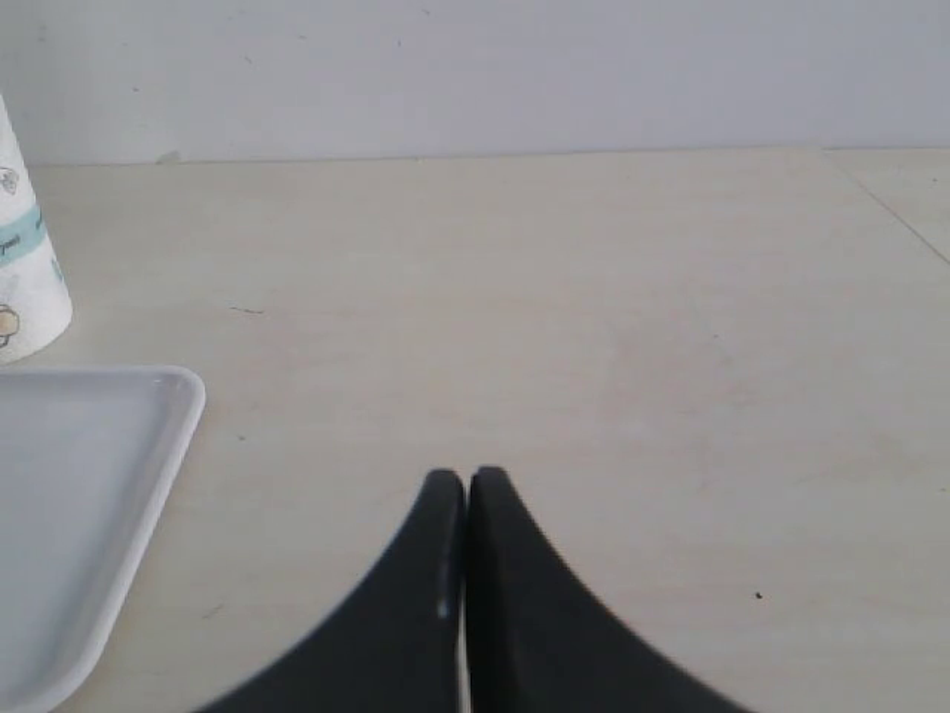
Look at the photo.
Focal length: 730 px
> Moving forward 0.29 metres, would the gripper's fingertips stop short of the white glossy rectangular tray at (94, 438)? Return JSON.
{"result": false}
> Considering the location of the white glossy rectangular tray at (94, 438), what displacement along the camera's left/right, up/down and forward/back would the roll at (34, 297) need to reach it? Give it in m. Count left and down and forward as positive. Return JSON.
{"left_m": -0.060, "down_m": 0.071, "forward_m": -0.053}
